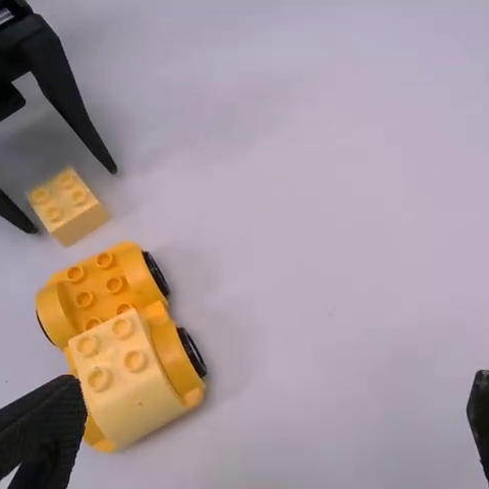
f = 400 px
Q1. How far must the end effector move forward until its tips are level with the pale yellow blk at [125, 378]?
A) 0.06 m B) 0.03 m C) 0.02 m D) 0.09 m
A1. A) 0.06 m

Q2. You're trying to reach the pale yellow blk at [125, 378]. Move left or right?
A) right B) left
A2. B) left

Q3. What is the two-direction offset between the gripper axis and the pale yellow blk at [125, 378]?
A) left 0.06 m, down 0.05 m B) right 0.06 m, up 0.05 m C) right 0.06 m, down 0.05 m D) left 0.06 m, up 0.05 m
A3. A) left 0.06 m, down 0.05 m

